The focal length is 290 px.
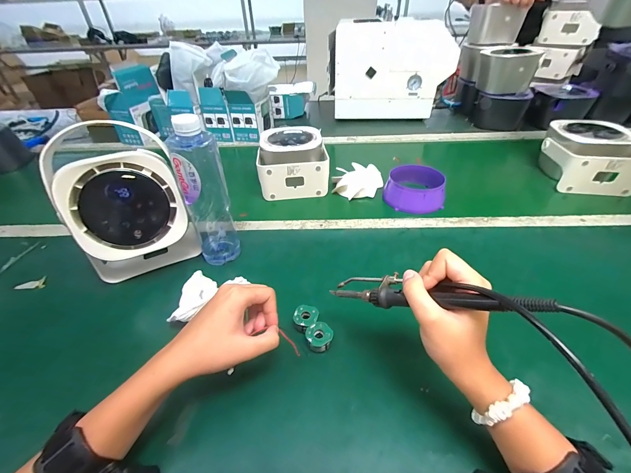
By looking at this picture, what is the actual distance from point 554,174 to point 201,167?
754 millimetres

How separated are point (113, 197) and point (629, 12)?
93.8 centimetres

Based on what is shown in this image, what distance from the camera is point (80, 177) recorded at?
0.367 metres

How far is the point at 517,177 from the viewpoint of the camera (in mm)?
945

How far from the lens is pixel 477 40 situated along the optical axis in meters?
0.940

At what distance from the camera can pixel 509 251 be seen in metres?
0.485

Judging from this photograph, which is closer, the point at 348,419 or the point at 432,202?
the point at 348,419

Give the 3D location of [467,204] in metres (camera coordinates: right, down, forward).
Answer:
(0.573, -0.121, 1.097)

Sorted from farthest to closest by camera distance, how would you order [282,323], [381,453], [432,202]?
[432,202] > [282,323] > [381,453]

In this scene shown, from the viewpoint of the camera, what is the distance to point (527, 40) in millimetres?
1044

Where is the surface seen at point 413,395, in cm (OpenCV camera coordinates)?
(10.7, 17.2, 31.6)

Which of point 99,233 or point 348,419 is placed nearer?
point 348,419

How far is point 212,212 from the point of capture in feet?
1.402

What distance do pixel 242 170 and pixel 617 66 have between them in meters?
1.134

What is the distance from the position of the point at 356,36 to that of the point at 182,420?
99.9 centimetres

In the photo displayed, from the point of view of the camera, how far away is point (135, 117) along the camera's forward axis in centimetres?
86.6

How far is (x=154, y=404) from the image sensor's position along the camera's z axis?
0.248 metres

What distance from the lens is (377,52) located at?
34.74 inches

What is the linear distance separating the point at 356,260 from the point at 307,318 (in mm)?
145

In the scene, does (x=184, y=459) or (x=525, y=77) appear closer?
(x=184, y=459)

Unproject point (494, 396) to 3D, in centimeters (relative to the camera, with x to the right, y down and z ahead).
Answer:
(14.1, 12.7, 23.0)

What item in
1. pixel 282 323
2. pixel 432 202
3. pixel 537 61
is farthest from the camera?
pixel 537 61

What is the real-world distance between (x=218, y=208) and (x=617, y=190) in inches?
31.74
